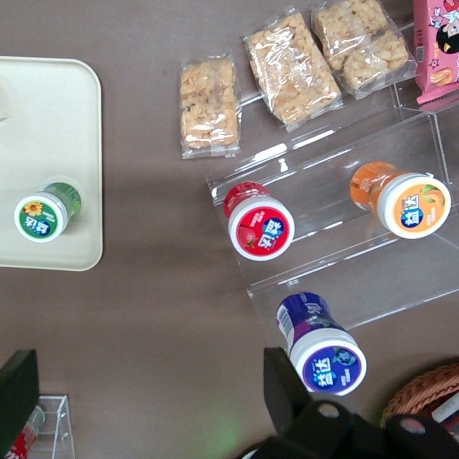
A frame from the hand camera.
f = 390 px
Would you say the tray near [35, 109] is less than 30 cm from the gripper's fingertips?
no
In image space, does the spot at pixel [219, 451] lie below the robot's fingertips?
yes
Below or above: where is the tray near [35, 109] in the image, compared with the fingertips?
above
